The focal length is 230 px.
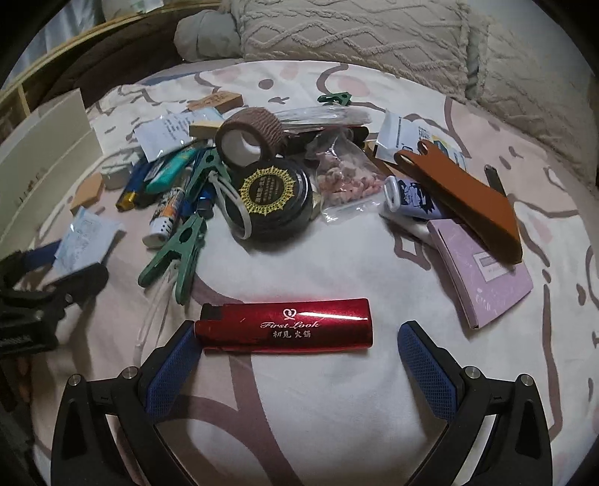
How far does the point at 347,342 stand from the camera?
0.090 metres

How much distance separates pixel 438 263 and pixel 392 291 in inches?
1.52

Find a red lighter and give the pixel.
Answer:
(286,325)

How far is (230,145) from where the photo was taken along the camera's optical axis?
0.427ft

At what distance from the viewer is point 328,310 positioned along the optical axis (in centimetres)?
9.4

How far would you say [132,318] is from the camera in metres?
0.099

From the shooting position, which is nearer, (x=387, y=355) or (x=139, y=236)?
(x=387, y=355)

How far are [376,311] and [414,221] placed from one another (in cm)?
6.1

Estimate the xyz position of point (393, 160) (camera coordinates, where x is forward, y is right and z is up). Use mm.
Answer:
(139, 63, 66)

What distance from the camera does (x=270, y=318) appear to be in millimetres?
92

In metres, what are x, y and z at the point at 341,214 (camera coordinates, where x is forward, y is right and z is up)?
(0.135, 0.024, 0.026)

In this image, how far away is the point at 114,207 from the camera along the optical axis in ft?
0.511

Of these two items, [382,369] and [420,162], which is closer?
[382,369]

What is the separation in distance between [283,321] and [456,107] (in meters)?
0.368

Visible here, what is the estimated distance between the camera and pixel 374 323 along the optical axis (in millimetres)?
100

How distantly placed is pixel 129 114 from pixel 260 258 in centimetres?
43.1

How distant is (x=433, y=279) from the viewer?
112mm

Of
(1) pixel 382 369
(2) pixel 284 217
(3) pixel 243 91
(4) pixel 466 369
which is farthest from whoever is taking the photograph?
(3) pixel 243 91
